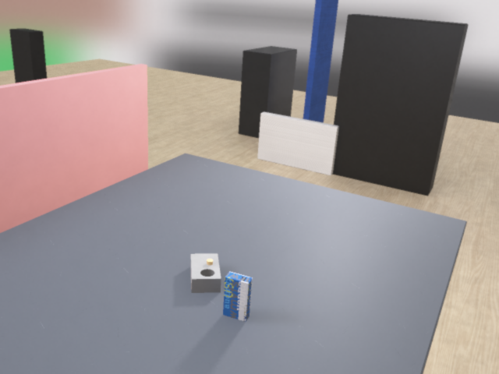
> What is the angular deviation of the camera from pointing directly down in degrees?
68
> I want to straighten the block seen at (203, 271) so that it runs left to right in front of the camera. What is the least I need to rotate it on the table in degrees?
83
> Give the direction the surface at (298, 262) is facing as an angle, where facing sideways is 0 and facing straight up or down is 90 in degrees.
90
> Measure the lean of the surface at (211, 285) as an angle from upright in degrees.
0
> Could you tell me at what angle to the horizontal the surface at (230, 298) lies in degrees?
90
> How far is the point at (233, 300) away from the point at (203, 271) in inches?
4
